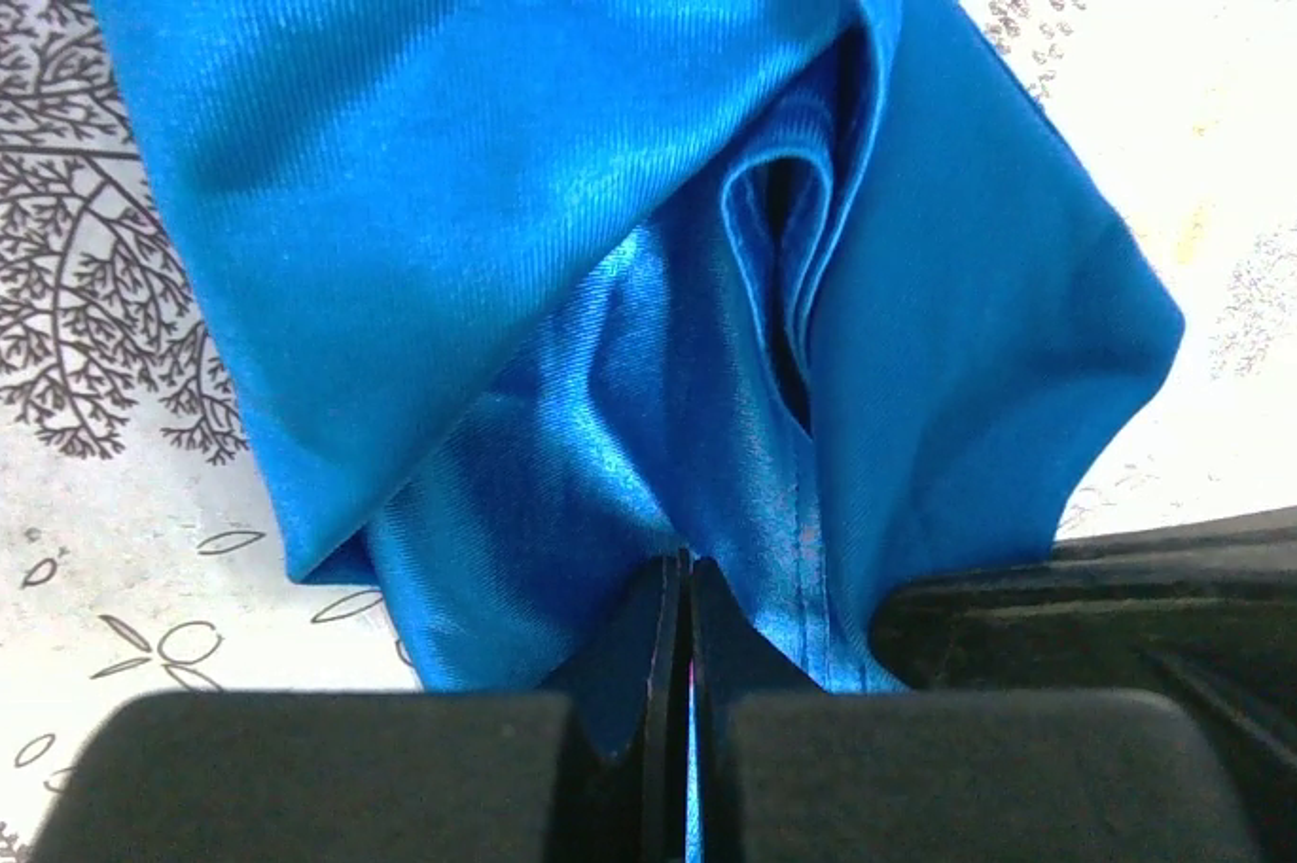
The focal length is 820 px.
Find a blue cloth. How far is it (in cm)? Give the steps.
Position in the image: (673, 275)
Endpoints: (218, 345), (1176, 345)
Size in the image = 1176 - 218 = 958 px
Actual size ~ 12.6 cm
Depth = focal length * actual size / size in the image = 820 * 12.6 / 958 = 10.8 cm
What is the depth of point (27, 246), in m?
0.082
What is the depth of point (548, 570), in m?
0.125
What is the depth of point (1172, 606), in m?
0.095
